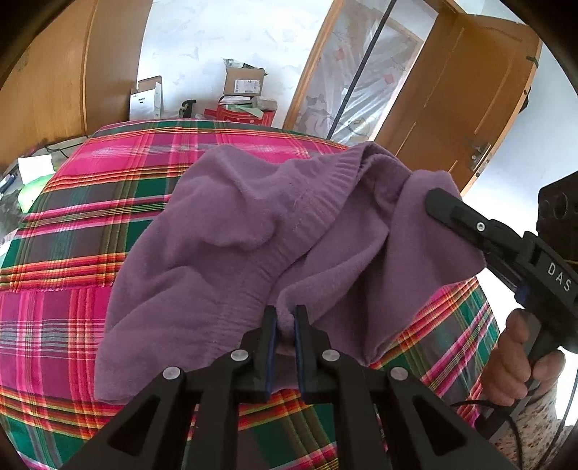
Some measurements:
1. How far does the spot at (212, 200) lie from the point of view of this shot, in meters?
0.138 m
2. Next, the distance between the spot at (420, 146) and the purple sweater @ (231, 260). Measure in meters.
1.456 m
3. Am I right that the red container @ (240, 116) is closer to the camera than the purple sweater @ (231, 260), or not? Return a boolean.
False
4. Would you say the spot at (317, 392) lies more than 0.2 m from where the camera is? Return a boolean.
False
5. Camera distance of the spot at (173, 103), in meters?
0.927 m
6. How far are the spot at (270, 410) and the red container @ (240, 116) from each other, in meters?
1.076 m
